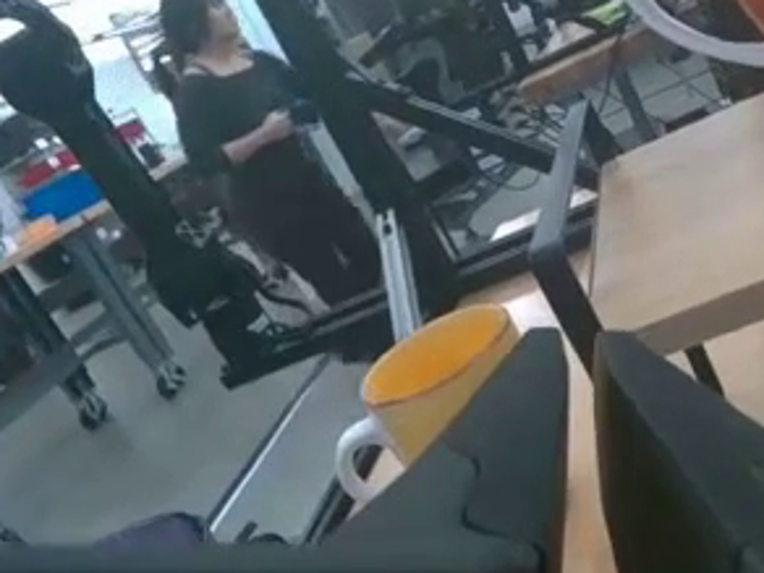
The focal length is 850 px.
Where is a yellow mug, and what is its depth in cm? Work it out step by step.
Pixel: (414, 367)
Endpoints: (336, 469), (499, 306)
Apparent size = √((499 - 336)² + (469 - 306)²) = 231 px
Actual size ≈ 12.2 cm
Depth = focal length · actual size / apparent size = 850 · 12.2 / 231 = 44.9 cm
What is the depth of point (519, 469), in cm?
6.8
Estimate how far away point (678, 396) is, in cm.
8.3
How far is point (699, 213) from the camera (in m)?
0.307
